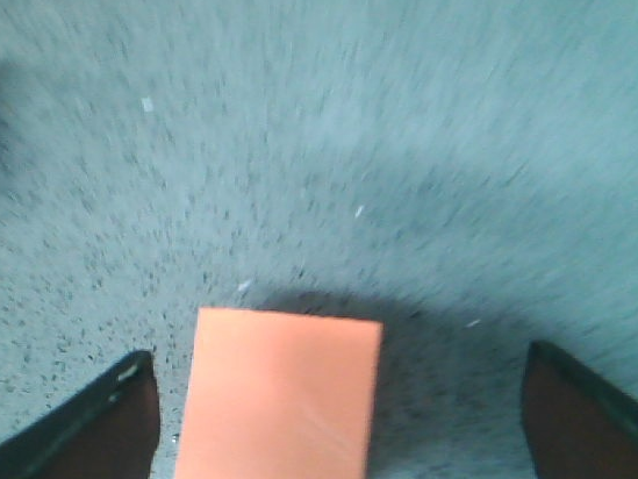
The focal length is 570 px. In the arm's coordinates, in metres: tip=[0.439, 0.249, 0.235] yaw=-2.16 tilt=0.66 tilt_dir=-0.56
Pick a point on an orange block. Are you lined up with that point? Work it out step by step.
Orange block: at (279, 414)
Where the gripper would land if lowered vertically: (358, 397)
Gap right in the picture ≈ -0.024 m
Gap up in the picture ≈ -0.005 m
Picture right, in the arm's axes = (cos(yaw), sin(yaw)) = (cos(-2.16), sin(-2.16)) = (-0.556, -0.831)
Picture up, in the arm's axes = (-sin(yaw), cos(yaw)) = (0.831, -0.556)
Move = gap right × picture right + gap up × picture up = -0.024 × (-0.556, -0.831) + (-0.005) × (0.831, -0.556) = (0.009, 0.023) m
Goal = tip + move = (0.439, 0.249) + (0.009, 0.023) = (0.448, 0.272) m
Length of the move = √(0.009² + 0.023²) = 0.025 m
Lined up (within 0.02 m)? 0.025 ≥ 0.02, so no
